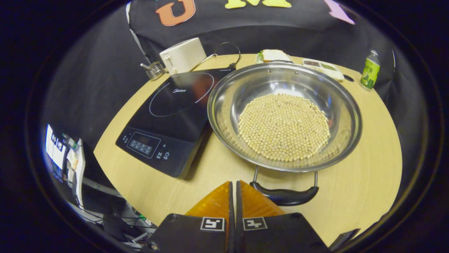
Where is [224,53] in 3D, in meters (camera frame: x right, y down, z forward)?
(-0.008, -0.493, 0.656)

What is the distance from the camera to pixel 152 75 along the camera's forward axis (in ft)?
1.887

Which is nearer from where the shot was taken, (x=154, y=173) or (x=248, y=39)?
(x=154, y=173)

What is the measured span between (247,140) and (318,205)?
190 mm

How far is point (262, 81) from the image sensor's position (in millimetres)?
299

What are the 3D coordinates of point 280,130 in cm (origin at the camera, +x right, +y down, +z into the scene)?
(10.8, 0.8, 23.2)

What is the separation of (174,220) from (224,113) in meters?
0.220

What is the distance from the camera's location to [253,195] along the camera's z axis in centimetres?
10.1

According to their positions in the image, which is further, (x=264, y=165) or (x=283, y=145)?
(x=283, y=145)

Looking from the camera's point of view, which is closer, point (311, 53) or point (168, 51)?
point (168, 51)

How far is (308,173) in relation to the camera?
0.171 metres

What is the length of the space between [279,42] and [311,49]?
7.42 inches

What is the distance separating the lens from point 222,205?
8.8 cm

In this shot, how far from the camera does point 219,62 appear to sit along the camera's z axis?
57.1 cm

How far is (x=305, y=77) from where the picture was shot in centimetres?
25.6

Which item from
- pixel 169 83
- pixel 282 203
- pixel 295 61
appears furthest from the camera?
pixel 295 61

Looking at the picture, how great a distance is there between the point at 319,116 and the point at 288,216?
25.8 centimetres

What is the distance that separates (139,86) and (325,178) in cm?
106.9

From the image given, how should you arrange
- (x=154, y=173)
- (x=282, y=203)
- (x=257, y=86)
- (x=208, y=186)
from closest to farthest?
(x=282, y=203) < (x=208, y=186) < (x=154, y=173) < (x=257, y=86)

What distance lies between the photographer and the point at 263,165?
140 mm

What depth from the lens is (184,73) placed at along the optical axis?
41.4cm

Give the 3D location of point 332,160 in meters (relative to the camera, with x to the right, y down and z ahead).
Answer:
(0.149, 0.052, 0.127)

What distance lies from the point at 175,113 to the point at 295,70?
0.312 metres
